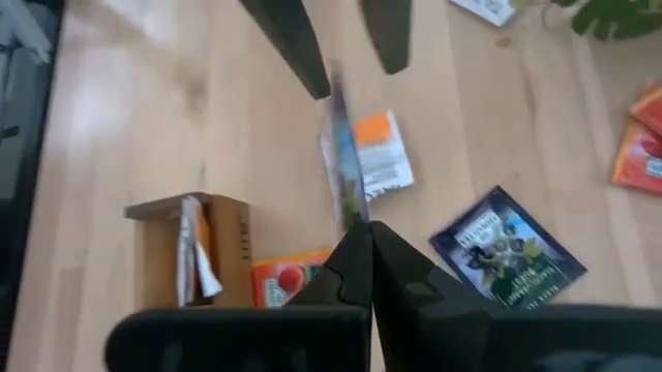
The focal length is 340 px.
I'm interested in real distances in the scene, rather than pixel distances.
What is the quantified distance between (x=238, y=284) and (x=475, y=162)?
0.669 feet

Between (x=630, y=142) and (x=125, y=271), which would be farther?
(x=125, y=271)

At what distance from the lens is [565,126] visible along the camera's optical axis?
23.7 centimetres

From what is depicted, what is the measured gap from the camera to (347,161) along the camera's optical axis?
0.377 feet

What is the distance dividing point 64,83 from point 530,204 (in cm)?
52.0

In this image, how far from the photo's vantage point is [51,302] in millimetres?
343

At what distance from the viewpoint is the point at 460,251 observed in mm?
239

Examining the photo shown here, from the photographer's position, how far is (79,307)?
0.331 metres

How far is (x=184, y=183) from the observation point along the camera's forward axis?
325 millimetres

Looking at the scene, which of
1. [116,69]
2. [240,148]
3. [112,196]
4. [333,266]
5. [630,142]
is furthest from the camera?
[116,69]

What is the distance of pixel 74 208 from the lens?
0.361 m

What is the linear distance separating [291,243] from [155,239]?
113mm

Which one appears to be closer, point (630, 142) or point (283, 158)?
point (630, 142)

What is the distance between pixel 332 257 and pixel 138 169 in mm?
336

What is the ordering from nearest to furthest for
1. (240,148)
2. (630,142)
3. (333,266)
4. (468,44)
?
(333,266), (630,142), (468,44), (240,148)

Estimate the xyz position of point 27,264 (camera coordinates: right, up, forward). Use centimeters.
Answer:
(-33.1, -8.7, 36.4)

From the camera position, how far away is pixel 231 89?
332mm

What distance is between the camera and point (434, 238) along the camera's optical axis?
24.7 centimetres

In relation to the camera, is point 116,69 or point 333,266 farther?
point 116,69

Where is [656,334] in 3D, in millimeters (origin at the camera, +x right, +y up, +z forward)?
(33, -15, 34)

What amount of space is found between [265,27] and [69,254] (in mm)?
382

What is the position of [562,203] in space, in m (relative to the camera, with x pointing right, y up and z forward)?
(0.161, -0.013, 0.229)

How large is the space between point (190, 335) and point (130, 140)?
0.384 meters
